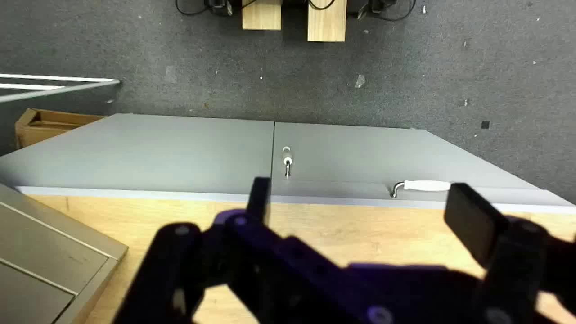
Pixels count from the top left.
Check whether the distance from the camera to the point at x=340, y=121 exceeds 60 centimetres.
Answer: Yes
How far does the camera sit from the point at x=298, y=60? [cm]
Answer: About 137.2 centimetres
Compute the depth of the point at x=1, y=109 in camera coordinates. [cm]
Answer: About 138.2 centimetres
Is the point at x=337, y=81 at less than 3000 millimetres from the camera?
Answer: Yes
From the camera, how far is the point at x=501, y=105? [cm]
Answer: About 146.5 centimetres
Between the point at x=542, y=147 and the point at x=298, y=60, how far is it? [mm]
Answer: About 1199 millimetres
